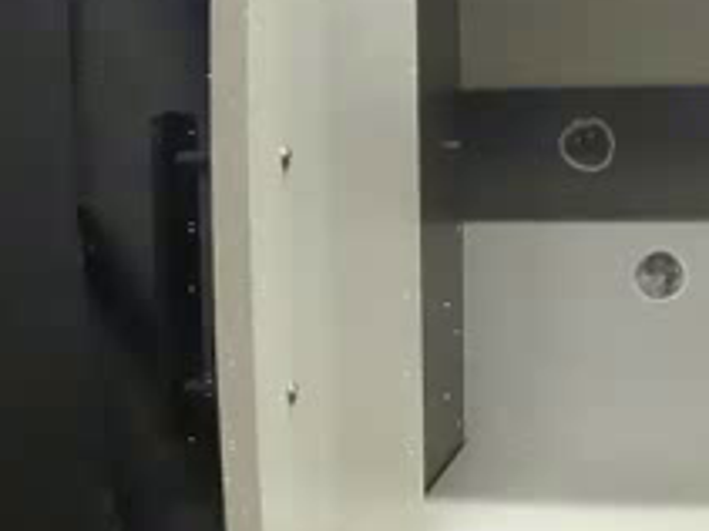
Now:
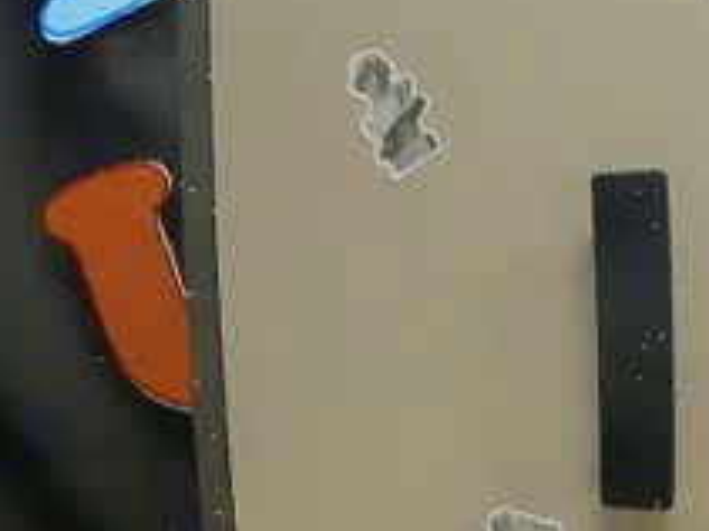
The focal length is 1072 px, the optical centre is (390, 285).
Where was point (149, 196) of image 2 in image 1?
hidden
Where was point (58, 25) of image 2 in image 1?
out of view
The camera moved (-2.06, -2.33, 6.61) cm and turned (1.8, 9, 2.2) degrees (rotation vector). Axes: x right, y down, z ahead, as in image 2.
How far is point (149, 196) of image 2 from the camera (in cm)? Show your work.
In image 1: hidden, so can't triangulate
Depth by eye ≈ 105.2 cm
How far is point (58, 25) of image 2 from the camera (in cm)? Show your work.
In image 1: out of view, so can't triangulate
Depth by eye ≈ 106.1 cm
